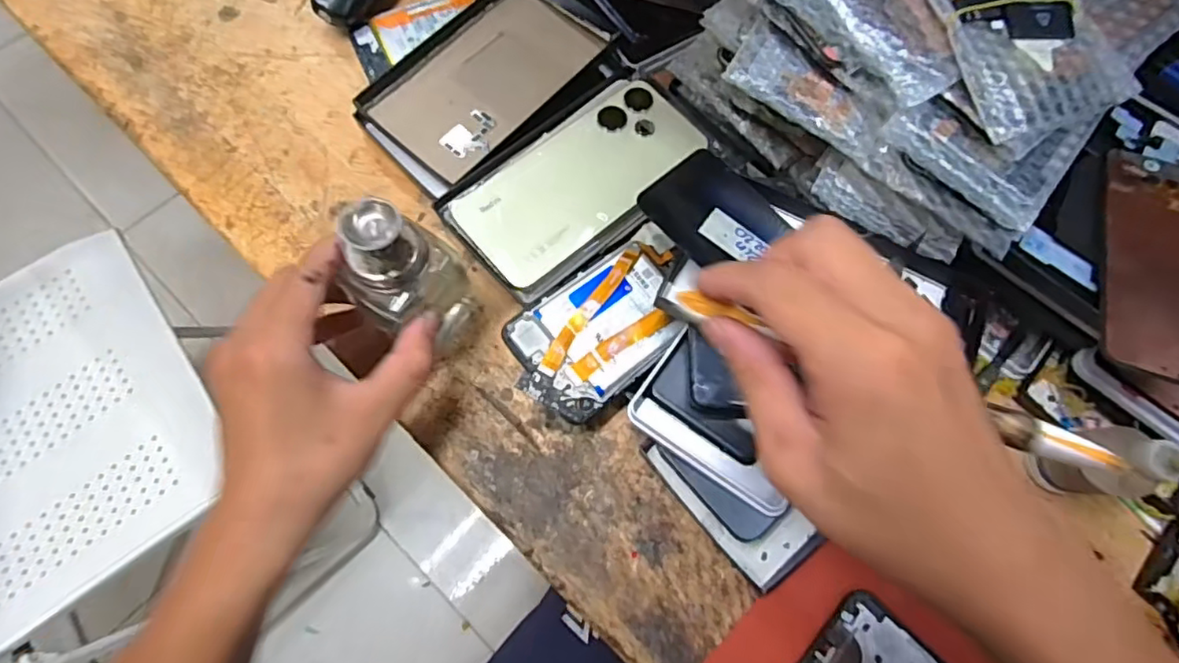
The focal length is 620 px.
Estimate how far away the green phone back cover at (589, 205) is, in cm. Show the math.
Endpoints: (478, 260), (680, 109)
True size ≈ 16.9 cm
Size in the image = sqrt((680 - 478)^2 + (260 - 109)^2) = 252 px
Distance from the camera = focal length * true size / size in the image = 620 * 16.9 / 252 = 41.6 cm
